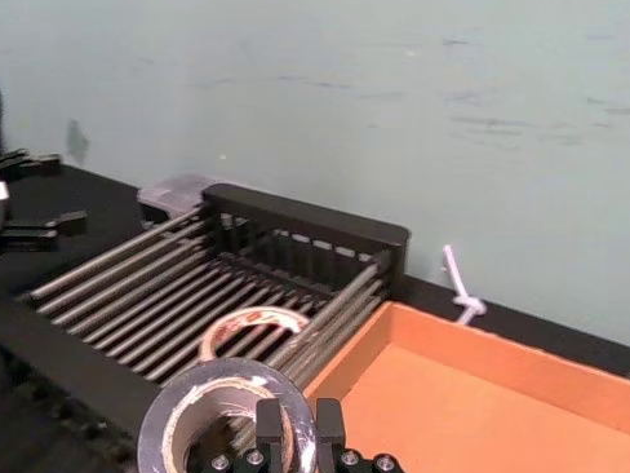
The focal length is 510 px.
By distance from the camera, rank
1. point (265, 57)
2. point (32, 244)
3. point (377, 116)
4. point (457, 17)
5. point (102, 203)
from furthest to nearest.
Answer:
point (102, 203)
point (265, 57)
point (377, 116)
point (457, 17)
point (32, 244)

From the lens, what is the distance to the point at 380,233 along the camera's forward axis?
0.411 meters

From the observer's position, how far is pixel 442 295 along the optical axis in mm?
487

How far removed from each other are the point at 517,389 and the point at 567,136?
7.57 inches

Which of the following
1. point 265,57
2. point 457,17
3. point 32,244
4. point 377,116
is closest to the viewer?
point 32,244

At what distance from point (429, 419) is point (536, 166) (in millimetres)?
217

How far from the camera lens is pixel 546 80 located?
39.1 centimetres

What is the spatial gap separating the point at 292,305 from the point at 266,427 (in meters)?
0.291

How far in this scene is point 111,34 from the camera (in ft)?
2.198

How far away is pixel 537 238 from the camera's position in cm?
43.9

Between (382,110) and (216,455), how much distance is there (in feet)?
1.125

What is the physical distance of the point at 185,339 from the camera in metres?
0.415

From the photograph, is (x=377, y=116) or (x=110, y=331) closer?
(x=110, y=331)

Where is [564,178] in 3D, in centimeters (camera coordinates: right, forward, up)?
(19.3, 40.9, 4.4)

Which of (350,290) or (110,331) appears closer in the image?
(350,290)

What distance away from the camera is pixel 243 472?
148mm

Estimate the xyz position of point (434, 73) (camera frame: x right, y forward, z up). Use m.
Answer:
(0.099, 0.438, 0.136)

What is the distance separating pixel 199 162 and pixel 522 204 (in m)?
0.400

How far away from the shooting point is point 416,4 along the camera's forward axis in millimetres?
425

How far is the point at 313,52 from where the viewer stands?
49.9cm

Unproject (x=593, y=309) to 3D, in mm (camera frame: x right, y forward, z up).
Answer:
(231, 434, -61)

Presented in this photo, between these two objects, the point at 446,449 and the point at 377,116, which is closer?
the point at 446,449

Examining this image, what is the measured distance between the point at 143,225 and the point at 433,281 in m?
0.350
